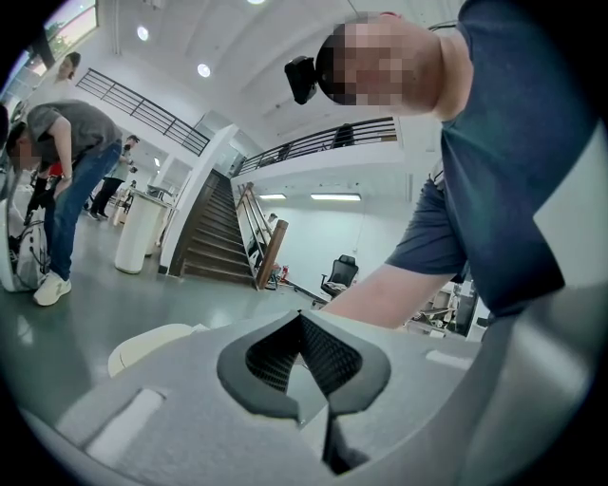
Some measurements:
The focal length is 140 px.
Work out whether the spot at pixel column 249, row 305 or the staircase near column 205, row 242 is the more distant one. The staircase near column 205, row 242 is deeper.
